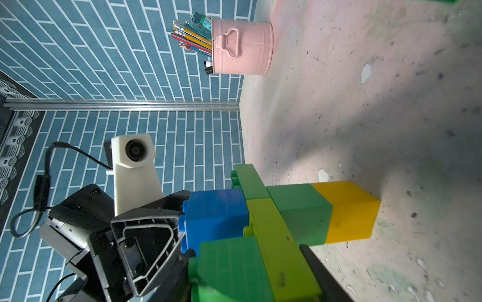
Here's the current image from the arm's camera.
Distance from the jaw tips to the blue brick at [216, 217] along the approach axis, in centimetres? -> 1.2 cm.
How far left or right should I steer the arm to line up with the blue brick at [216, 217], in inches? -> 0.7 in to the left.
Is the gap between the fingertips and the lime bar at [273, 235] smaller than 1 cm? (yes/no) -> No.
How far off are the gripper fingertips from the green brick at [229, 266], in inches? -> 1.0 in.
